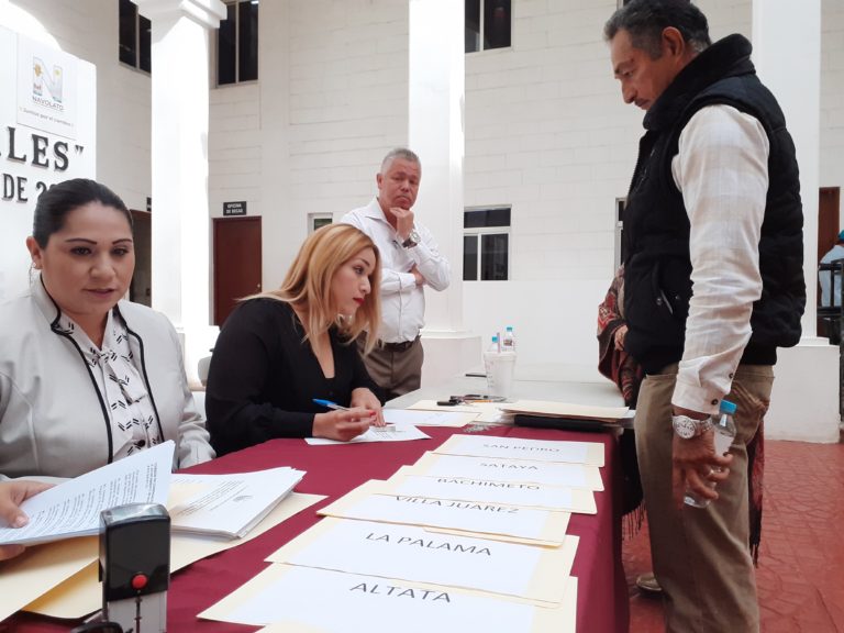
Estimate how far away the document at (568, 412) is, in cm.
174.5
